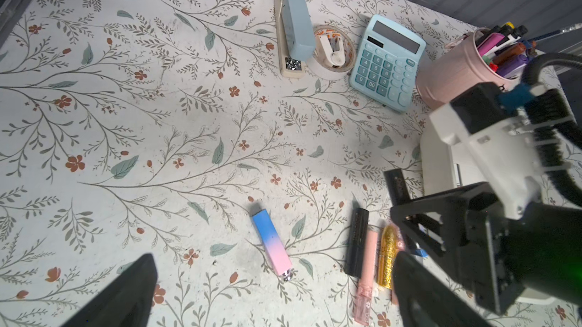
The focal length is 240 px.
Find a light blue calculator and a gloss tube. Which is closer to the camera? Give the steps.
Light blue calculator: pixel (392, 48), depth ≈ 44.4 cm
Gloss tube: pixel (274, 246), depth ≈ 27.8 cm
Depths: 27.8 < 44.4
Closer: gloss tube
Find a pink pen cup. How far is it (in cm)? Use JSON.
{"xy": [458, 70], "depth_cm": 39.1}
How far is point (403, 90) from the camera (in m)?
0.427
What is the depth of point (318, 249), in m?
0.311
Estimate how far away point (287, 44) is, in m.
0.361
